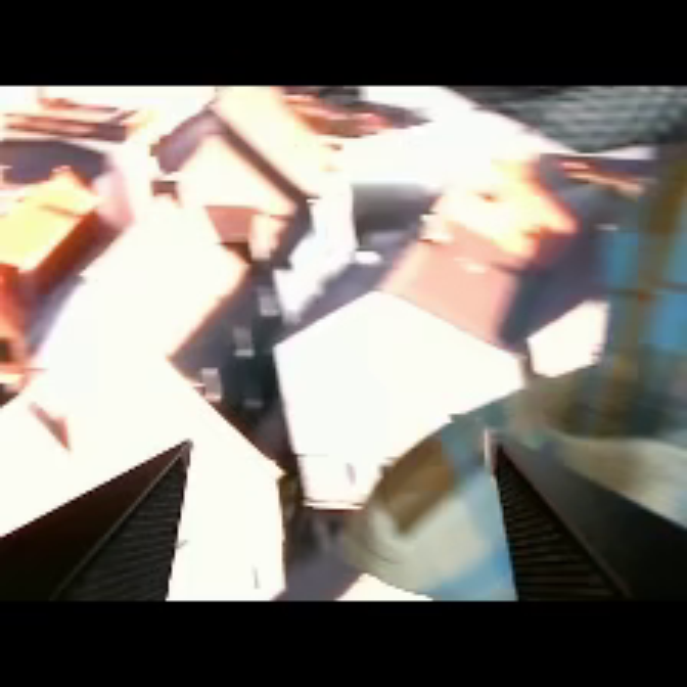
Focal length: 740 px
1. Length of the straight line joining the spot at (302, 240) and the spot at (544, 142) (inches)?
The distance is about 5.8 inches.
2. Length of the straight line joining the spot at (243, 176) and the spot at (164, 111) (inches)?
The distance is about 2.1 inches.
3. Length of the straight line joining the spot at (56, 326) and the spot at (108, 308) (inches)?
The distance is about 1.1 inches.
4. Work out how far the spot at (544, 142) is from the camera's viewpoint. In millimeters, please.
I'd say 410 millimeters.
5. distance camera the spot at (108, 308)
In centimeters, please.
About 38.5 centimeters from the camera.
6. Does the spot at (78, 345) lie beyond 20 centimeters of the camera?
yes
